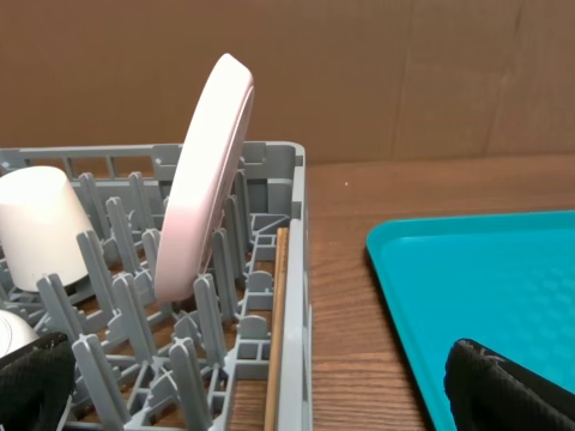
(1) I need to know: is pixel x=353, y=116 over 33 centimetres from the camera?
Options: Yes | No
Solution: Yes
